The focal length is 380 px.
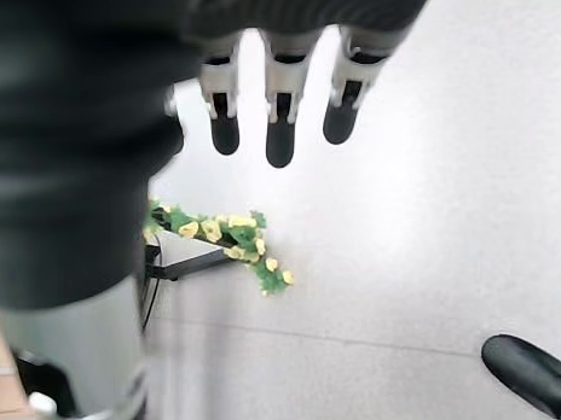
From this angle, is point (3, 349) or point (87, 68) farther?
point (3, 349)

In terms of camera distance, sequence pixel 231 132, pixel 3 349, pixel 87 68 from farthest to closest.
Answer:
pixel 3 349 > pixel 231 132 > pixel 87 68

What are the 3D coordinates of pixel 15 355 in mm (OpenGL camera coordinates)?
(-53, -29, -69)

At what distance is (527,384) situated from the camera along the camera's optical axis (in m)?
0.511

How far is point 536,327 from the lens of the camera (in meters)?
0.548

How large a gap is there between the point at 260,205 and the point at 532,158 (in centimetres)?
48.7

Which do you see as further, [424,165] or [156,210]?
[424,165]

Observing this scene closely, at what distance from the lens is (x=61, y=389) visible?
0.071 metres

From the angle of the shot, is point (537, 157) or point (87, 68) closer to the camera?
point (87, 68)

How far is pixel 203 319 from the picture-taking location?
0.852 meters

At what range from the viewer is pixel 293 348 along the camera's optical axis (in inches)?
27.81

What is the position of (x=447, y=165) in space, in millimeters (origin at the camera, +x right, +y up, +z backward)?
(270, 70, -676)

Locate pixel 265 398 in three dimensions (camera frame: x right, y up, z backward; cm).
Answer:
(-2.8, -35.8, -70.1)

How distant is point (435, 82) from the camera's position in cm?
73.9

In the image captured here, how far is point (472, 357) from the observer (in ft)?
1.866

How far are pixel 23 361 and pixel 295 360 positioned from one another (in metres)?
0.679

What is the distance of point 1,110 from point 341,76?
0.126 m

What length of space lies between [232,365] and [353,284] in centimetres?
30.4

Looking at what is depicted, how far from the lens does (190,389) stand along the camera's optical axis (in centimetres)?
80.4

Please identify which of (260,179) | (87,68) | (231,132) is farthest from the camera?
(260,179)

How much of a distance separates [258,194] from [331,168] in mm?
186

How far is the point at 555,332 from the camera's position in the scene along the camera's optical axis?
1.764 ft
